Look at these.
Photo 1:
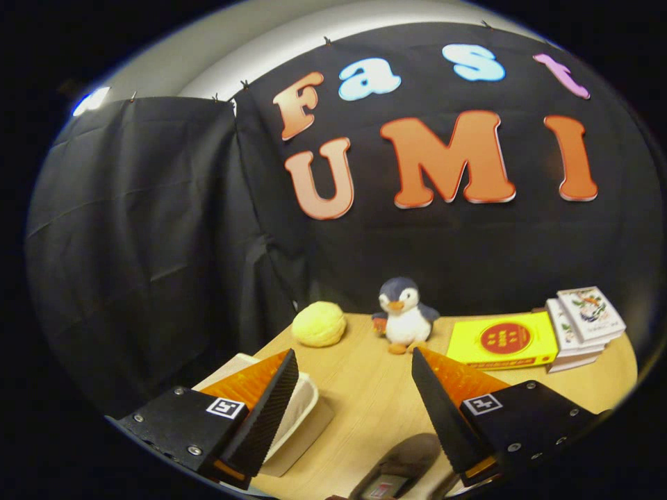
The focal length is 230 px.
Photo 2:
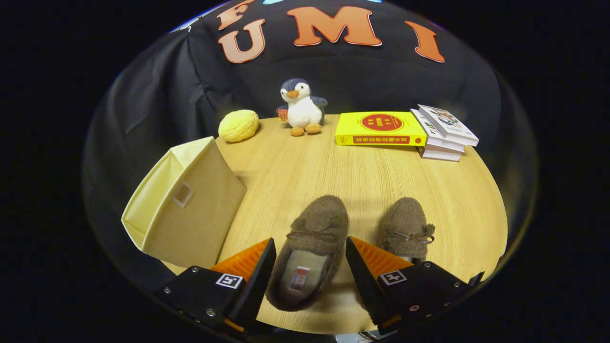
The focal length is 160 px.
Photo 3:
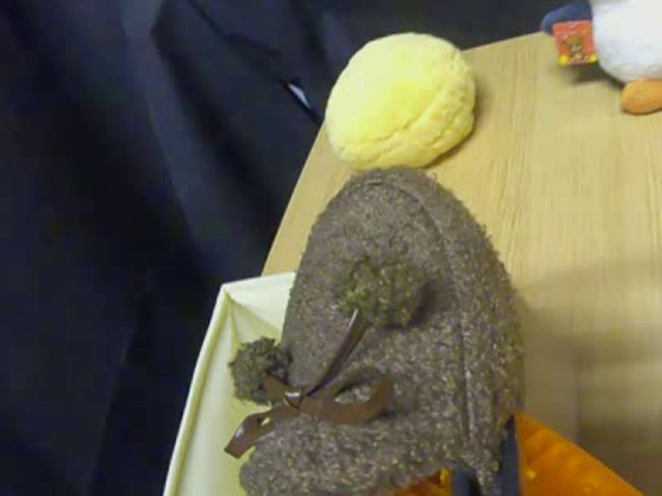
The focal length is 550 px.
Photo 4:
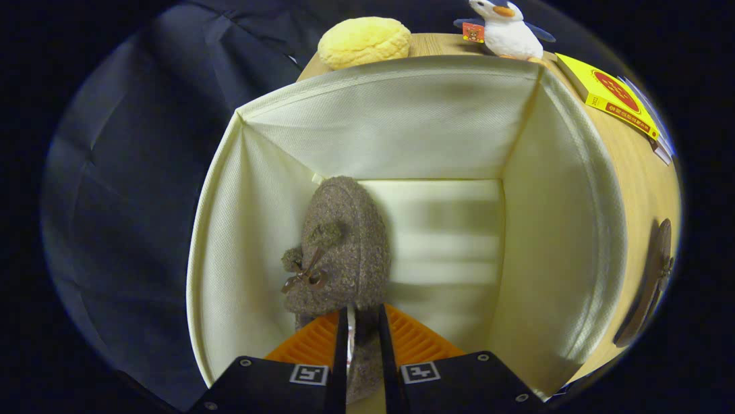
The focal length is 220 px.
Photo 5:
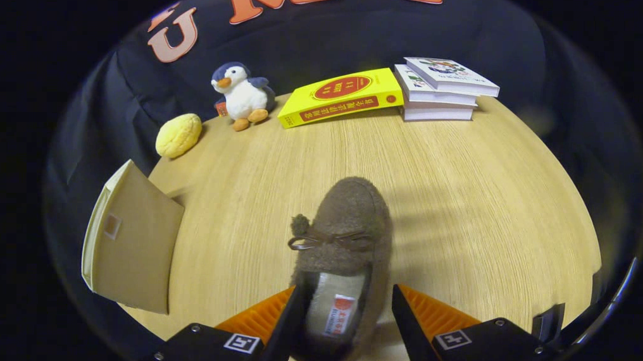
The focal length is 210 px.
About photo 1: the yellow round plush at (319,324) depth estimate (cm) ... 62.5
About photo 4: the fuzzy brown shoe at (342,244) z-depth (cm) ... 15.6
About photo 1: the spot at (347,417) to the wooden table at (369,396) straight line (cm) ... 7.8
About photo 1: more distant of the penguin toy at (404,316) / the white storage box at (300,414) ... penguin toy
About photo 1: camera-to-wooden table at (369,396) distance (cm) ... 39.8
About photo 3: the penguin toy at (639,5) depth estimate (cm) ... 37.8
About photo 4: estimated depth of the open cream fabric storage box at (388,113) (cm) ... 13.4
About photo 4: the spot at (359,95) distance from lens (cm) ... 11.8
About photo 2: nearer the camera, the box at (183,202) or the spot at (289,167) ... box at (183,202)
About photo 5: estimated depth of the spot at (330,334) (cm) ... 9.9
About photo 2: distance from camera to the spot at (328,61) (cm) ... 47.2
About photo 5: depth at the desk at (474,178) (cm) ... 23.9
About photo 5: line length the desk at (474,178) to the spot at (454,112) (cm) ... 17.9
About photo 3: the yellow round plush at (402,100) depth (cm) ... 50.4
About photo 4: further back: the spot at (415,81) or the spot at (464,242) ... spot at (464,242)
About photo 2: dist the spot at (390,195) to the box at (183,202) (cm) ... 38.0
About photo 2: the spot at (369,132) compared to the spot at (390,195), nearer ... spot at (390,195)
